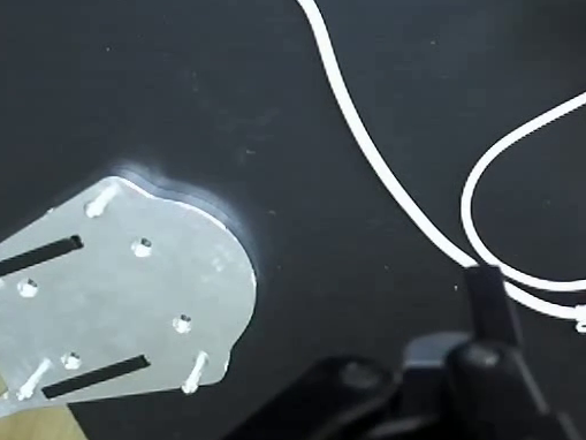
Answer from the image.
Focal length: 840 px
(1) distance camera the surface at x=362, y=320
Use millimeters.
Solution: 691 mm.
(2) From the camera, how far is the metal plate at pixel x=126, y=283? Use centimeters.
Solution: 68.9 cm.
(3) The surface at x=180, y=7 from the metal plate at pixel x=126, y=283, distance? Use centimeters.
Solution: 21.9 cm.
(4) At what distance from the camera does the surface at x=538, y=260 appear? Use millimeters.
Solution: 650 mm.
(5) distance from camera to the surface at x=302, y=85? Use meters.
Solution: 0.626 m.
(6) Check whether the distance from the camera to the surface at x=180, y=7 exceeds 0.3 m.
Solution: Yes.
